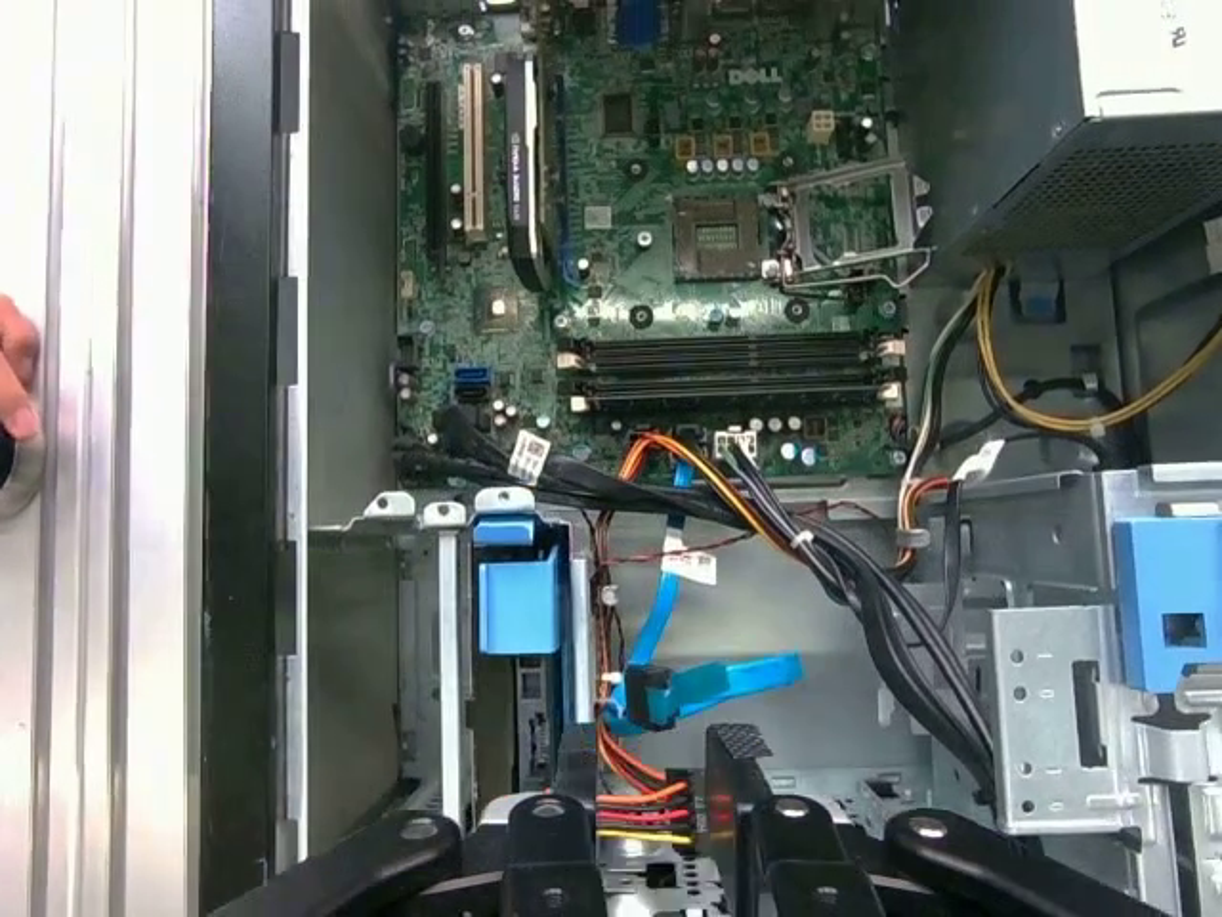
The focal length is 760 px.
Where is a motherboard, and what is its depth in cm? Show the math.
Position in the image: (663, 214)
Edges: (401, 236), (915, 242)
Apparent span = sqrt((915 - 401)^2 + (242 - 236)^2) = 514 px
True span ≈ 24.4 cm
Depth = focal length * true span / apparent span = 760 * 24.4 / 514 = 36.1 cm
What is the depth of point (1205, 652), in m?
0.197
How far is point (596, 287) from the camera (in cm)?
36.9
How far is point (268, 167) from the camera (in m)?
0.217
